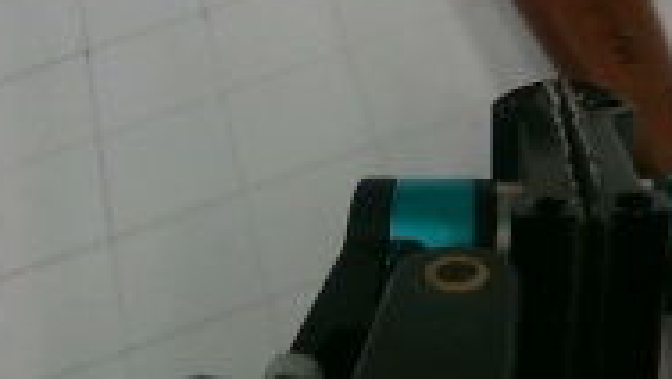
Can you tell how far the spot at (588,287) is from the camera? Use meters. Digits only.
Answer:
0.067
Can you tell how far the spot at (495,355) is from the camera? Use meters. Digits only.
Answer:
0.052
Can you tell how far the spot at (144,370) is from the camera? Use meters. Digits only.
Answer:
0.133
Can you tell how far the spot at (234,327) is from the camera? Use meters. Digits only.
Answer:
0.131
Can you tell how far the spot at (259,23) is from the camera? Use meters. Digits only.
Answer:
0.149
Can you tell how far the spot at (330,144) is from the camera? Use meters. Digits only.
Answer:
0.137
